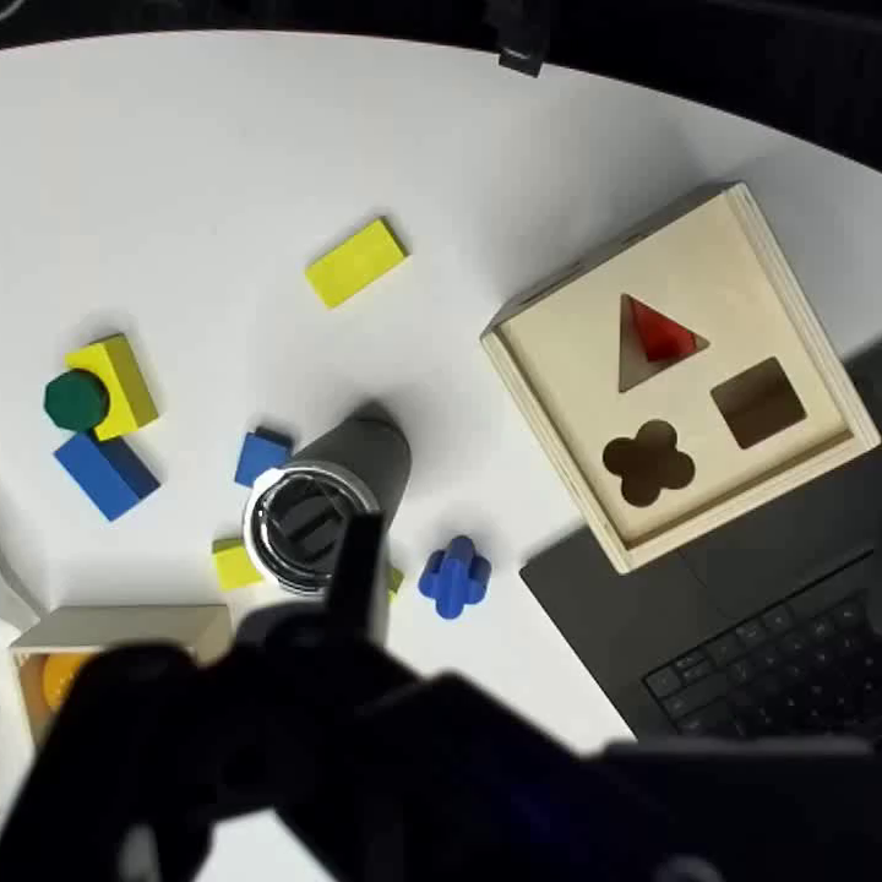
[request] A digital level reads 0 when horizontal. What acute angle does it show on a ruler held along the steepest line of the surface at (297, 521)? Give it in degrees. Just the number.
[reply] 8
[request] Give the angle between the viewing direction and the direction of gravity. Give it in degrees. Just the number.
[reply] 17
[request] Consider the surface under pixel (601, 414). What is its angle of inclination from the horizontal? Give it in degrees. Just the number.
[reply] 1
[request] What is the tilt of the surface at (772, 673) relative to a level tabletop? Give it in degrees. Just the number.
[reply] 2
